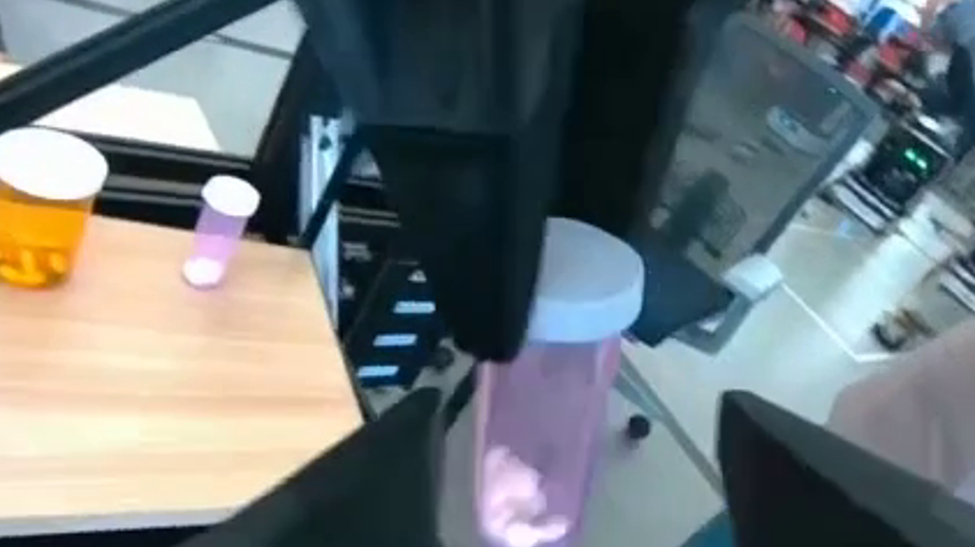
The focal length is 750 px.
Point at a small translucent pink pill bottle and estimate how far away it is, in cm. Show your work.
Location: (543, 395)
Edge pixels: (478, 372), (607, 408)
Apparent span = √((607 - 478)² + (408 - 372)²) = 134 px
Physical span ≈ 2.3 cm
Distance from the camera = focal length × physical span / apparent span = 750 × 2.3 / 134 = 12.9 cm
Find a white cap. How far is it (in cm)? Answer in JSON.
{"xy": [589, 290], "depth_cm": 11.3}
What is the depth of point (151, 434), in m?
0.336
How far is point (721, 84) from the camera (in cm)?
189.4
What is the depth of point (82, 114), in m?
0.545
